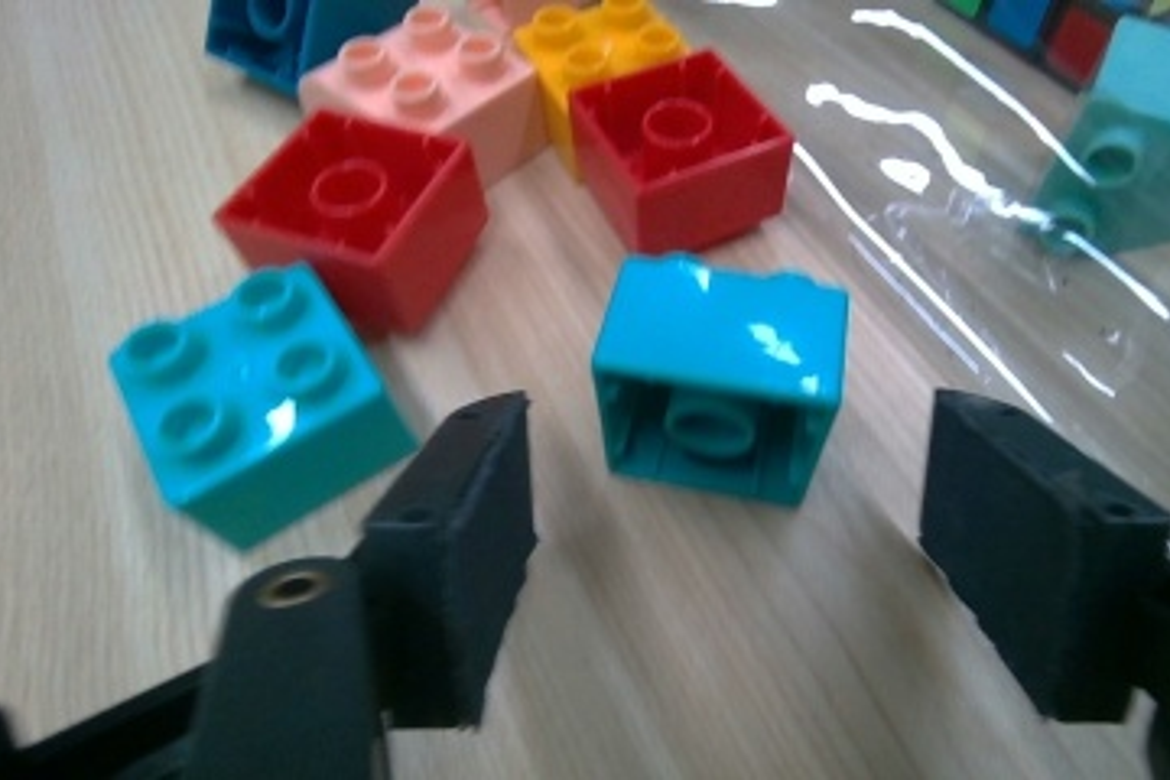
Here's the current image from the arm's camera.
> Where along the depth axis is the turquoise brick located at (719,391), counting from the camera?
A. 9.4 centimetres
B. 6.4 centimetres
A. 9.4 centimetres
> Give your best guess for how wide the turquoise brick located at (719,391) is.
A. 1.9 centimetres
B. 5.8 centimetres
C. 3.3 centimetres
C. 3.3 centimetres
